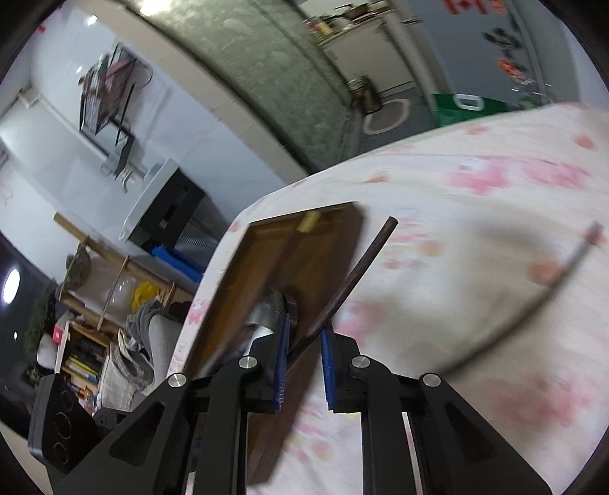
sensor-to-point at <335, 160> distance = 1.266m
camera-nearest of the point at <374, 107> and the point at <446, 298> = The point at <446, 298>
distance from camera to the point at <391, 114> = 1.428m
the point at <292, 115> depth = 1.008m
distant one of the point at <189, 337>, the point at <221, 195> = The point at <221, 195>
